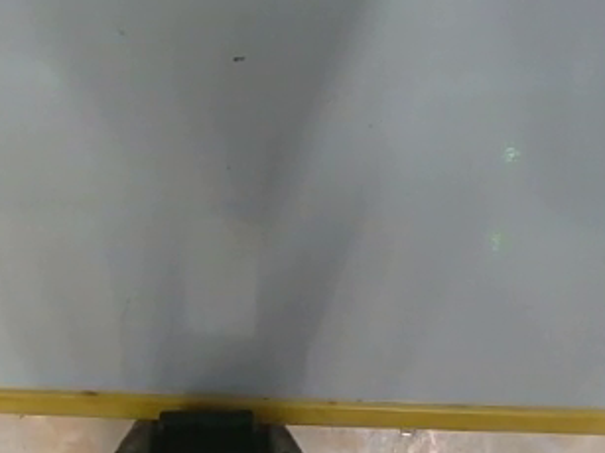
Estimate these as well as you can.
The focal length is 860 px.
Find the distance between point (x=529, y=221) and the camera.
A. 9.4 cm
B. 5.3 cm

A.

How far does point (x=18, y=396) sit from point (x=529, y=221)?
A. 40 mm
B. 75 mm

B.

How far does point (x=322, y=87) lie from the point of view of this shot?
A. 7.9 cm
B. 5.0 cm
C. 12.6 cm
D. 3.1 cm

A.

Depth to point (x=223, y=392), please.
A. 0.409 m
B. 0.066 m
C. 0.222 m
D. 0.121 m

D.

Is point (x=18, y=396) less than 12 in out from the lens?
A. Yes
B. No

A.

